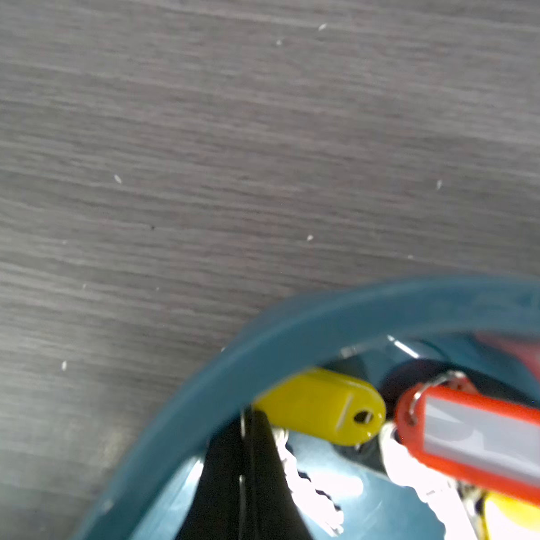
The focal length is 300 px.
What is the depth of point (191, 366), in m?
0.102
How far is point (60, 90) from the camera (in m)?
0.098
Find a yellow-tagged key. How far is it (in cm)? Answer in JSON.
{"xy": [328, 406], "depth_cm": 8.6}
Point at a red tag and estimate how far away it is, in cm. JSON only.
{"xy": [505, 447], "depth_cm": 8.1}
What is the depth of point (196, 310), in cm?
10.1
